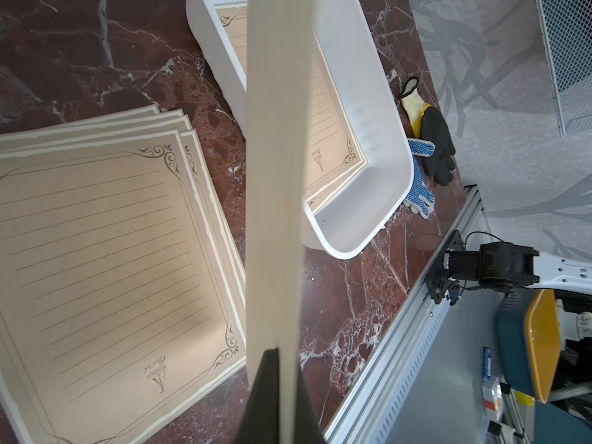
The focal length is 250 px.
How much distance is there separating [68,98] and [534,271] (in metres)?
0.725

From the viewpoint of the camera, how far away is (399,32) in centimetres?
57.3

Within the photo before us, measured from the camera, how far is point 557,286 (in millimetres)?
483

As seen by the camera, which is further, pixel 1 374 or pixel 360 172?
pixel 360 172

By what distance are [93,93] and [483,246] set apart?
2.272 ft

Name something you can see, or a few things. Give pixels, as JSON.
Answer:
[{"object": "held sheet", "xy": [277, 191]}]

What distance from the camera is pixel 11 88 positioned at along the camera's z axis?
0.183 meters

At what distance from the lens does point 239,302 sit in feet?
0.944

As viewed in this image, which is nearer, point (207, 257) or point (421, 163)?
point (207, 257)

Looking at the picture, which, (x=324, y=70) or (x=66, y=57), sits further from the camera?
(x=324, y=70)

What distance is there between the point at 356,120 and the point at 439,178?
30.2 centimetres

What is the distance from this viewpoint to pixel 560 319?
118.7cm

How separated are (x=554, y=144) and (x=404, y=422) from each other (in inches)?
27.30

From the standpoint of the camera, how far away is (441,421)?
1.827 feet

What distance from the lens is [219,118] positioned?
0.291 meters

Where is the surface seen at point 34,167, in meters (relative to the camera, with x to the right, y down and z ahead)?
(-0.212, -0.042, 0.187)

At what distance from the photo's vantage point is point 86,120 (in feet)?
0.692

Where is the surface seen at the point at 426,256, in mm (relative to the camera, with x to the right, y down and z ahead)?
(290, 72, 575)
